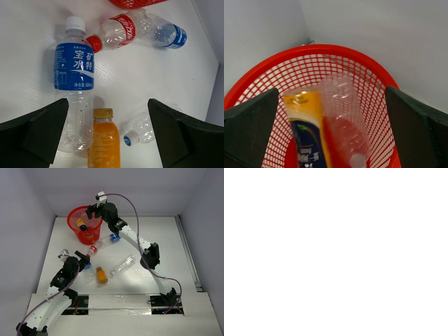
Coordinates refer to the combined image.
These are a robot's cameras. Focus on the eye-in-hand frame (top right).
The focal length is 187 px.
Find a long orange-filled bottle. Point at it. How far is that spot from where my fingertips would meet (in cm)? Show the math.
Where the fingertips would meet: pixel (331, 91), depth ≈ 14.9 cm
Long orange-filled bottle: pixel (306, 141), depth ≈ 31.2 cm
Forward = object depth - fingertip depth = 31.2 - 14.9 = 16.3 cm
Right of the fingertips ≈ -4.7 cm
Down from the fingertips ≈ 10.6 cm
Total distance = √(forward² + right² + down²) = √(16.3² + (-4.7)² + 10.6²) = 20.0 cm
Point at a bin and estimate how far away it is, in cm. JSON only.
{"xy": [327, 49], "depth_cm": 32.2}
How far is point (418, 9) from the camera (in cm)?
34.1
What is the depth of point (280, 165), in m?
0.33
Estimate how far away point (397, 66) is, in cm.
47.0
